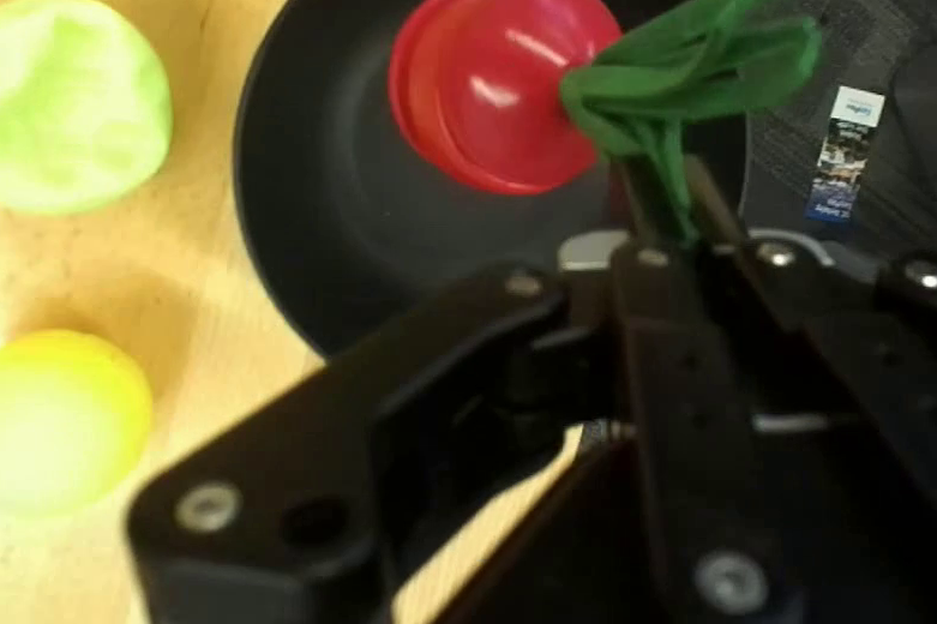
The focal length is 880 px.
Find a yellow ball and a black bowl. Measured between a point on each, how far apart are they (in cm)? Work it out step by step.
Yellow ball: pixel (50, 406), depth ≈ 27.6 cm
Black bowl: pixel (366, 229), depth ≈ 33.2 cm
Offset in the image plane ≈ 10.3 cm
Depth offset = 33.2 - 27.6 = 5.6 cm
Distance = √(offset in the image plane² + depth offset²) = √(10.3² + 5.6²) = 11.7 cm
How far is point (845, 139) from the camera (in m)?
1.439
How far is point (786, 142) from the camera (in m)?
1.410
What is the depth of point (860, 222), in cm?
148.1
